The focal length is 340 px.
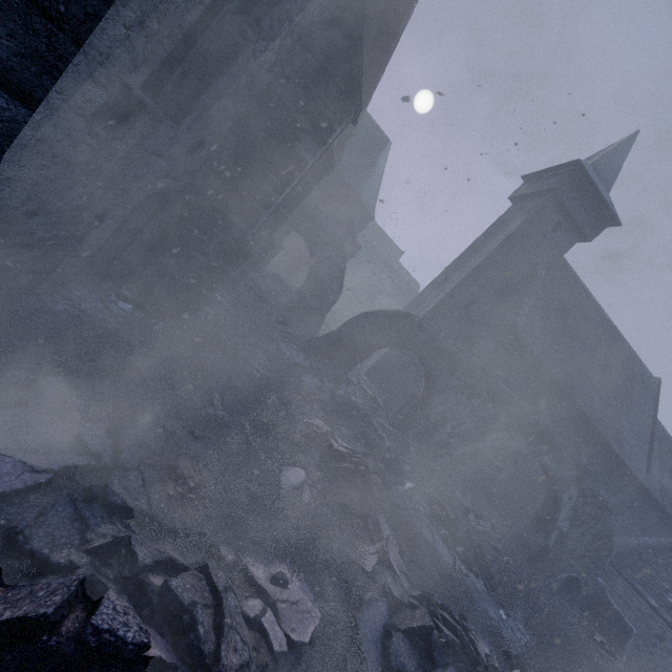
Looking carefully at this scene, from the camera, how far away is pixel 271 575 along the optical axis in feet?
11.1

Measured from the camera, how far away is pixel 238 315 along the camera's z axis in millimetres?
9445

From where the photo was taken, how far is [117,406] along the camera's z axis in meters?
3.62

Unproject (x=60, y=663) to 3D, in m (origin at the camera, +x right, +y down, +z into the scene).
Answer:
(-1.37, 1.62, 1.67)

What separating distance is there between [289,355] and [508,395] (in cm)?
868

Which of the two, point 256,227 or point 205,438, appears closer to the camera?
point 205,438

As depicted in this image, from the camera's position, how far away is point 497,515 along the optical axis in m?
17.2

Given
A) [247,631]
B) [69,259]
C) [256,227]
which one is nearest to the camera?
[247,631]

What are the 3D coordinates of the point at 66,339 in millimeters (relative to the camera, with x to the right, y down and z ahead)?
(-3007, 41, 3752)

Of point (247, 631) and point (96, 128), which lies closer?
point (247, 631)

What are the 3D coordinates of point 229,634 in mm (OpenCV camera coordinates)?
(-714, 2002, 2252)

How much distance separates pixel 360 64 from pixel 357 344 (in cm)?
842

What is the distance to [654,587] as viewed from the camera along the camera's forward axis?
52.3 feet

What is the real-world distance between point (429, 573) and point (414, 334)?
295 inches

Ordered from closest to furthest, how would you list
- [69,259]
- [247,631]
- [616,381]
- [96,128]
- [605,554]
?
[247,631] < [96,128] < [69,259] < [605,554] < [616,381]

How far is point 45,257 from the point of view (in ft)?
13.2

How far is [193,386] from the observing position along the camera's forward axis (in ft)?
17.0

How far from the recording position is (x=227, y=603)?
2.45 metres

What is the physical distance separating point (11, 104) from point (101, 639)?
2.44m

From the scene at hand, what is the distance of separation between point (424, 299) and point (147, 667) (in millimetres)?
19508

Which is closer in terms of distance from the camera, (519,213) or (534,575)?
(534,575)

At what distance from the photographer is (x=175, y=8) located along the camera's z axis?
2816 millimetres

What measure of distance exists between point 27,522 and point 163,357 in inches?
117
